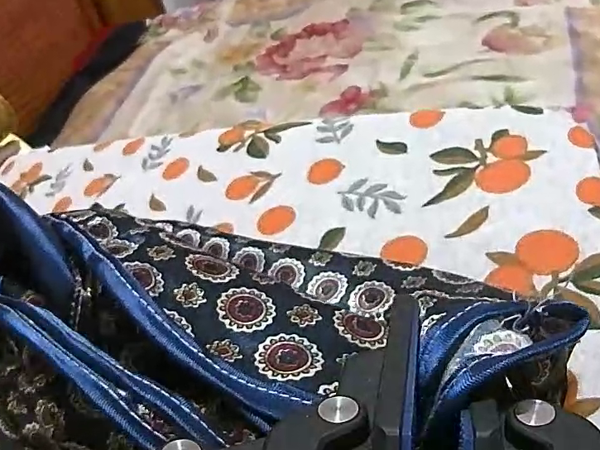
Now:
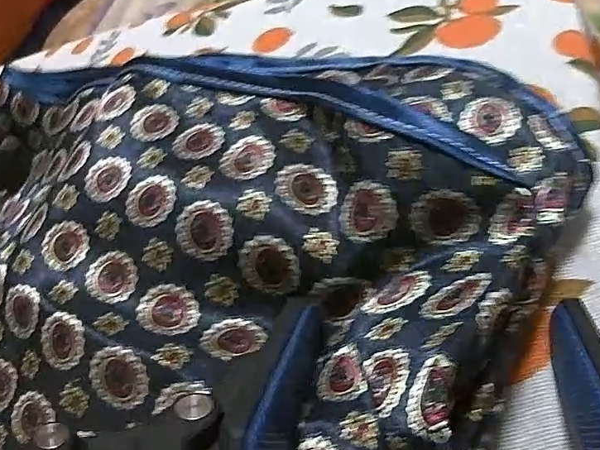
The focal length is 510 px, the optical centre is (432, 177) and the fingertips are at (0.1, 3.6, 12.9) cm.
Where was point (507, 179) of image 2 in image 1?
[532, 351]
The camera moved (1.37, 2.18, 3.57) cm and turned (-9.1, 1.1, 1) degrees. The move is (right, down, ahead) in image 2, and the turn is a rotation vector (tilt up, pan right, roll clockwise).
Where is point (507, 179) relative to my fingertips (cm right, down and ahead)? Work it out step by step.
Same point in image 1: (532, 351)
Lens distortion: too large to triangulate
Depth by eye ≈ 12.9 cm
Right of the camera = (x - centre x) × depth / focal length = (507 - 432) × 12.9 / 510 = 1.9 cm
Down from the camera = (y - centre y) × depth / focal length = (179 - 177) × 12.9 / 510 = 0.1 cm
From the fingertips = (right, down, depth) - fingertips = (1.9, 0.1, 12.9) - (0.1, 3.6, 12.9) = (1.8, -3.5, 0.0) cm
Between the fingers? no
